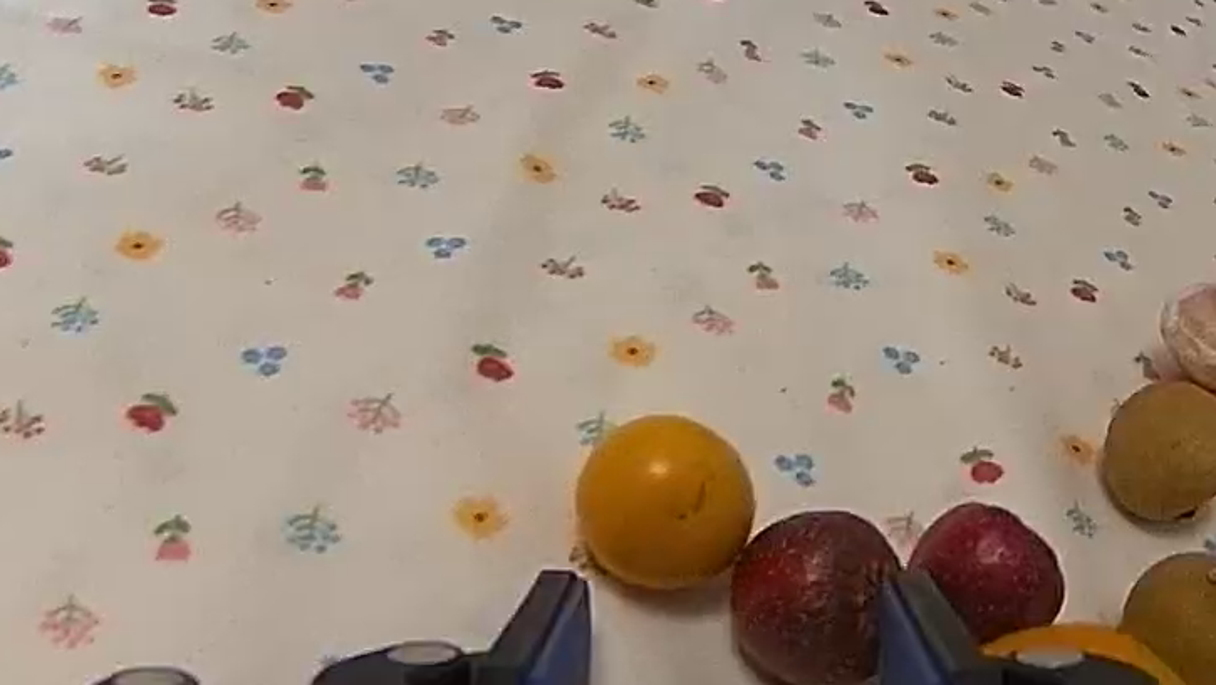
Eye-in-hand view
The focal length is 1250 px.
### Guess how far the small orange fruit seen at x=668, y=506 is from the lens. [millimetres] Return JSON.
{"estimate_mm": 174}

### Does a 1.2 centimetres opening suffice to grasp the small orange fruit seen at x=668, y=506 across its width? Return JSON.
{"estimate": false}

